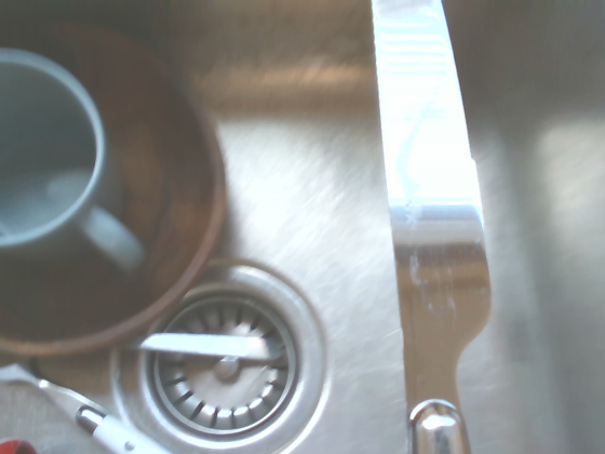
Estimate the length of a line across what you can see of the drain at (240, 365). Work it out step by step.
Real span ~ 8.1 cm
Edge pixels: (152, 365), (296, 365)
Span in the image = 296 - 152 = 144 px
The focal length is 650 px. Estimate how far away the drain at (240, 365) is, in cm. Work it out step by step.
Depth = focal length * real span / span in the image = 650 * 8.1 / 144 = 36.6 cm
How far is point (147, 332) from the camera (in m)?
0.37
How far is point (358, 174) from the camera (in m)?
0.39
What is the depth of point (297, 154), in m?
0.39
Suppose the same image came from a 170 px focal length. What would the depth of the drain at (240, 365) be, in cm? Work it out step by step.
Depth = focal length * real span / span in the image = 170 * 8.1 / 144 = 9.6 cm
